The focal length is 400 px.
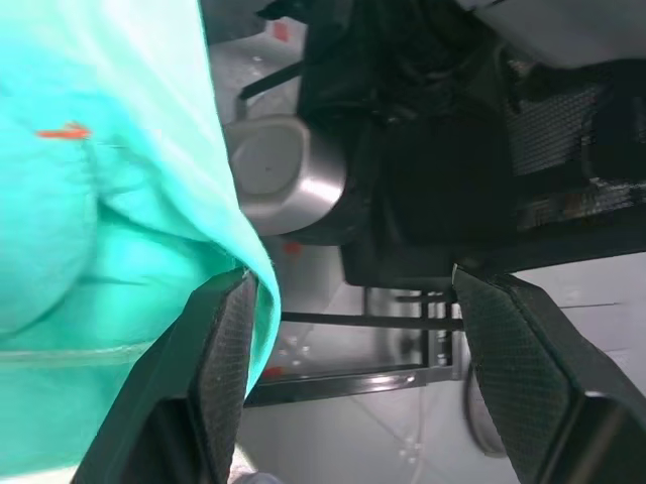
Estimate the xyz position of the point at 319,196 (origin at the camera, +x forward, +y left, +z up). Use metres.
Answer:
(0.304, 0.003, 0.037)

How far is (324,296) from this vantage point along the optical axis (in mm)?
964

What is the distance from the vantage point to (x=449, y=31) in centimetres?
25.8

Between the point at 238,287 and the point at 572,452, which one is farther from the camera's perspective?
the point at 238,287

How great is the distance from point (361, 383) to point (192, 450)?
87.4 cm

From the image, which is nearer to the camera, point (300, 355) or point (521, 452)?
point (521, 452)

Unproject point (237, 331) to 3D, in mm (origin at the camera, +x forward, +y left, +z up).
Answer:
(85, 18, -19)

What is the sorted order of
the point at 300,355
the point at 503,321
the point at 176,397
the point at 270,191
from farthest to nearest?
the point at 300,355 > the point at 270,191 > the point at 503,321 > the point at 176,397

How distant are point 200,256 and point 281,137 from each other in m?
0.212

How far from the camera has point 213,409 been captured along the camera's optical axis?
70 millimetres

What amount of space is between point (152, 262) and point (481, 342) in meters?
0.083

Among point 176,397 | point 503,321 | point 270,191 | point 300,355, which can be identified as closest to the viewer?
point 176,397

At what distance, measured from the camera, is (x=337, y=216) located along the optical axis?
1.069 feet

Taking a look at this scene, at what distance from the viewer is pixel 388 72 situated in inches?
11.82

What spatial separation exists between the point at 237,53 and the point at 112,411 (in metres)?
0.965

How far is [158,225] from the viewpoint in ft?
0.326

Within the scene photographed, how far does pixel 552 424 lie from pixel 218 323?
6.0 cm

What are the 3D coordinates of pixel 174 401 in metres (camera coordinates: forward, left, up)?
(0.061, 0.023, -0.024)

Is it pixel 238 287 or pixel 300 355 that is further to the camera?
pixel 300 355

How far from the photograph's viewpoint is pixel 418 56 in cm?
28.0

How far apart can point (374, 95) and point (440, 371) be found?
0.749 m

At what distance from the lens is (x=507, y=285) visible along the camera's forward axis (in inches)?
3.28

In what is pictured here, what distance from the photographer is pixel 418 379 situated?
903 millimetres
